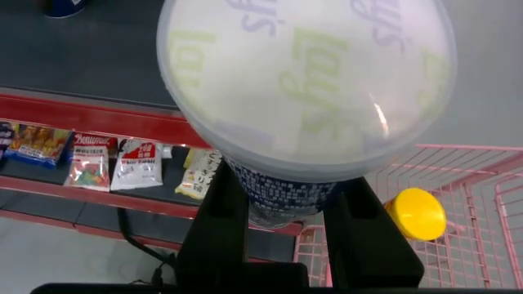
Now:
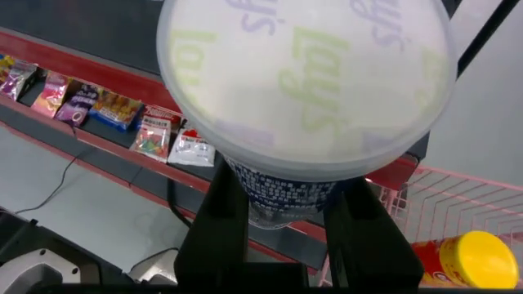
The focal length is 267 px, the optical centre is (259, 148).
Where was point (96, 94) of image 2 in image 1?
[10, 132]
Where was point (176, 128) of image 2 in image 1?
[115, 153]
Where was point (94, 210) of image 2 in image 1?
[34, 263]
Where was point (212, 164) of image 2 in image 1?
[160, 183]
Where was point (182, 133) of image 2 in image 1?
[122, 157]
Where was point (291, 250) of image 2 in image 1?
[260, 252]
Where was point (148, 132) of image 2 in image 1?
[82, 163]
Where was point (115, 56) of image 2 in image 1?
[17, 83]
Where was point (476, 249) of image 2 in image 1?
[412, 207]
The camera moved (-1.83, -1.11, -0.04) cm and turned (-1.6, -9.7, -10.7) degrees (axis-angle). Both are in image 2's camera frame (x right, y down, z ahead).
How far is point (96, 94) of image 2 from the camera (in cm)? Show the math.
Same point in image 1: (10, 132)
Lens distortion: small
Without the rotation = (10, 132) rotated by (1.6, 9.7, 10.7) degrees = (89, 90)
Parallax in x = 89 - 96 = -7 px, too small to triangulate
Estimated depth ≈ 88.5 cm
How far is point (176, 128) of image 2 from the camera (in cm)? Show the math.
Same point in image 1: (115, 153)
Lens distortion: small
Without the rotation = (115, 153) rotated by (1.6, 9.7, 10.7) degrees = (171, 125)
Parallax in x = 171 - 176 = -5 px, too small to triangulate
Estimated depth ≈ 78.3 cm
